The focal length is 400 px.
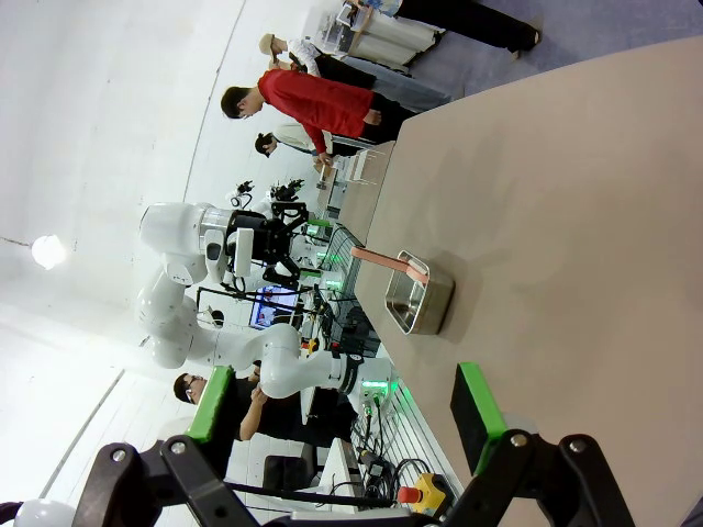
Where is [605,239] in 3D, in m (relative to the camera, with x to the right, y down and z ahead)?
(0.265, -0.032, 0.358)

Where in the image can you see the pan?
[417,294]

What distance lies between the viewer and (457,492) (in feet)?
2.33

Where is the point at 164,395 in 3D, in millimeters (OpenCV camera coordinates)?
(-1799, 1194, 3375)

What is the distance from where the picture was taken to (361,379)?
1168 mm

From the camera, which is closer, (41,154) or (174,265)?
(174,265)

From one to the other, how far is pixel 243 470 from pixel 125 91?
162.68 inches

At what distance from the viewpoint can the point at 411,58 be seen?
4.54 m

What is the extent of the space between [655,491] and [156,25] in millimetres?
4997

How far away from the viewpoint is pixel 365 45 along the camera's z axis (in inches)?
163.38

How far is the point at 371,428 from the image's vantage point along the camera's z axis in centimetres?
122.8

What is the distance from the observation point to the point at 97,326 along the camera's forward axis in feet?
12.97

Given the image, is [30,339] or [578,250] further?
[30,339]

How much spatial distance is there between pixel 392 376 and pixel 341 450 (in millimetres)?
435

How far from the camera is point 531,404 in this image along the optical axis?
410 millimetres

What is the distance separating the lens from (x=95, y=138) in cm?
371.3

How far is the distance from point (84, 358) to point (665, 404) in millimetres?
4424

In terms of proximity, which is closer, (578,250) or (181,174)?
(578,250)
